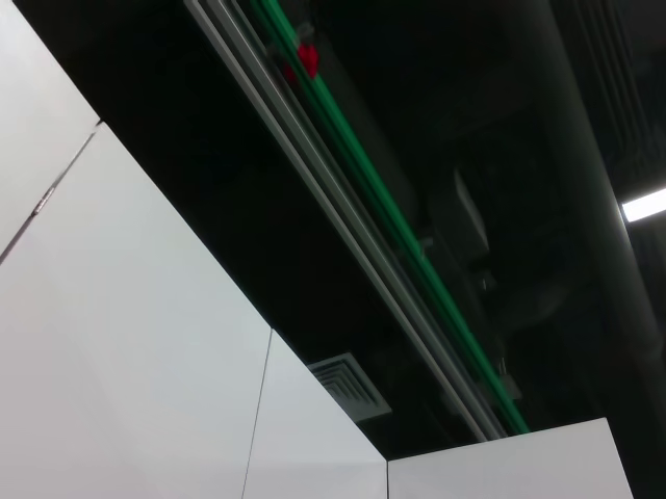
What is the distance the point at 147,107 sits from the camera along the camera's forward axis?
214.4 centimetres

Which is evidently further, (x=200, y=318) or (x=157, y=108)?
(x=157, y=108)

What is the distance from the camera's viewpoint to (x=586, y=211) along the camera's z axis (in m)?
2.593

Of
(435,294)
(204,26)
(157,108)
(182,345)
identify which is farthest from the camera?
(435,294)

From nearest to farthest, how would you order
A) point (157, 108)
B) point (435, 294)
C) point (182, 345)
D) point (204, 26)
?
point (182, 345) < point (204, 26) < point (157, 108) < point (435, 294)

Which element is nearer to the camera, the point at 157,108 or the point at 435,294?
the point at 157,108

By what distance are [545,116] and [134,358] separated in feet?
6.708

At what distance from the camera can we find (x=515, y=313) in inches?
115.71

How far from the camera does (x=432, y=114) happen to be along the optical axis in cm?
234.0

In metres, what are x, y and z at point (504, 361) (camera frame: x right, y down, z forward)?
(0.882, 0.538, 3.157)

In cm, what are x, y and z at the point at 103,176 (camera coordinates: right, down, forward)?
(-25.5, -8.8, 73.2)

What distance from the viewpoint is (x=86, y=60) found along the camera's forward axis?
6.687 feet

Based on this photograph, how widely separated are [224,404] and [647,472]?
3754 millimetres

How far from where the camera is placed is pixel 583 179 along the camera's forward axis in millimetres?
2500

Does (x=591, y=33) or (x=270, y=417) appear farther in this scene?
(x=591, y=33)

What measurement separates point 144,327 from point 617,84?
2.146m

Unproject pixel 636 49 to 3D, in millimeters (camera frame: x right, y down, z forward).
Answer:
(1081, -713, 2232)

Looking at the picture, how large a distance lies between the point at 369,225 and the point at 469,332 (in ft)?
2.566

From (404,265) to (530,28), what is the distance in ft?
3.217

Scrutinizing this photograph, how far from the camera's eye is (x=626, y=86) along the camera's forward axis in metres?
2.310

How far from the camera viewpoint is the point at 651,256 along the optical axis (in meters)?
2.770

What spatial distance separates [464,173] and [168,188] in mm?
1140

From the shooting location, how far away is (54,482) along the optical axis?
53.5 centimetres
